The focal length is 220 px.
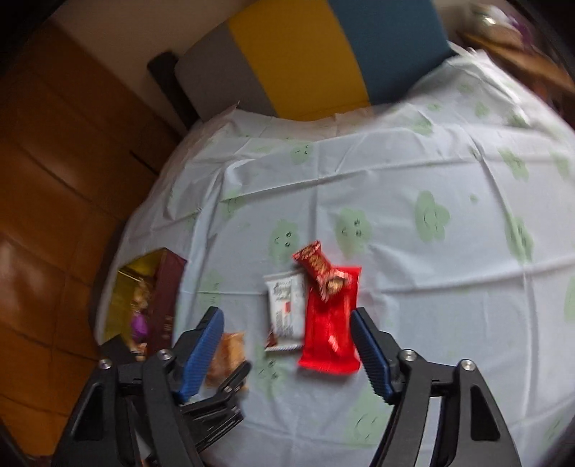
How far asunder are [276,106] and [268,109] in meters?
0.04

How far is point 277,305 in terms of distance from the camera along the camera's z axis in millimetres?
243

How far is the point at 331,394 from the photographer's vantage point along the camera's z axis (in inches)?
7.24

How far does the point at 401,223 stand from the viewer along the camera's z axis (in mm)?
229

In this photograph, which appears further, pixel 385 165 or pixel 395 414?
pixel 385 165

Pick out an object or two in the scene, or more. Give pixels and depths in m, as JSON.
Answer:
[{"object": "red packet", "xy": [331, 323], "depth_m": 0.208}]

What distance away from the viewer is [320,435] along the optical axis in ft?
0.54

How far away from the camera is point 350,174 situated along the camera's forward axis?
290mm

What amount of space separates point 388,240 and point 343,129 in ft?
1.75

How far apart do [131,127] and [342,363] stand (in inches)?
61.09

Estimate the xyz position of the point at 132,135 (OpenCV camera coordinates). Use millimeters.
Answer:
(-947, -711, 979)

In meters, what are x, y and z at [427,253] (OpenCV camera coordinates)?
(0.151, 0.003, 0.202)

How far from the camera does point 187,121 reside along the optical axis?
96.5cm

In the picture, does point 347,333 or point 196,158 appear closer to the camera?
point 347,333

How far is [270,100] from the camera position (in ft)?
2.42

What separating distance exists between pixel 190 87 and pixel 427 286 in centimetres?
112.0

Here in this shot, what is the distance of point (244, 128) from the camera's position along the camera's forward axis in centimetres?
65.0

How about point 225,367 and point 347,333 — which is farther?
point 225,367
